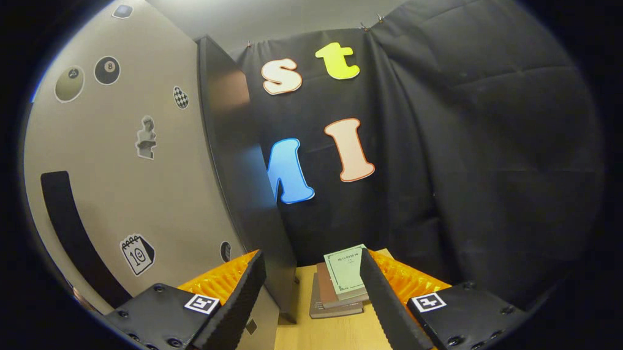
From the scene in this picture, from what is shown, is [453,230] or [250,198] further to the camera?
[453,230]

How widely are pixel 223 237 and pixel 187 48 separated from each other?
43.6 cm

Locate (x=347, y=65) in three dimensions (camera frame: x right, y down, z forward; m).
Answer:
(0.188, -0.645, 0.856)

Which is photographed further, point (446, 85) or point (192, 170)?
point (446, 85)

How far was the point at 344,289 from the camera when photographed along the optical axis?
0.458 metres

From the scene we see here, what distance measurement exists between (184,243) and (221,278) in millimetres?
165

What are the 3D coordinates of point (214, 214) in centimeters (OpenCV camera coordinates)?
(-16.8, 7.8, 30.3)

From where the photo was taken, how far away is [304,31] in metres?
0.859

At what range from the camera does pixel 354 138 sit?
0.860 metres

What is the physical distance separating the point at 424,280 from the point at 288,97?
925 mm

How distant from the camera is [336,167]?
86.1 centimetres

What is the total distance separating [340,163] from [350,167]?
4.7 centimetres

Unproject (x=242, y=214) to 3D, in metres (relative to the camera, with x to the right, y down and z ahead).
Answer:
(-0.139, 0.091, 0.372)

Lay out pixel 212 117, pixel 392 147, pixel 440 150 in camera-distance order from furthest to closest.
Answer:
pixel 392 147 → pixel 440 150 → pixel 212 117

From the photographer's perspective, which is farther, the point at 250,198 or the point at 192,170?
the point at 250,198

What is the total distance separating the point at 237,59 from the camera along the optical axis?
82.5 centimetres

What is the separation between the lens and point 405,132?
2.626 feet

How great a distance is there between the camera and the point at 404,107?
2.557 ft

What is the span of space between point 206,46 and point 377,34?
3.144 ft

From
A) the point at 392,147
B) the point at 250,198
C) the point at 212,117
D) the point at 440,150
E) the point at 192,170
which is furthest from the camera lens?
the point at 392,147

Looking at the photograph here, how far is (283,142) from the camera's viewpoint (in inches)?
32.56

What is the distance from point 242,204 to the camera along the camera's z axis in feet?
1.260

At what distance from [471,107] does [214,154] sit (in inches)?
30.87
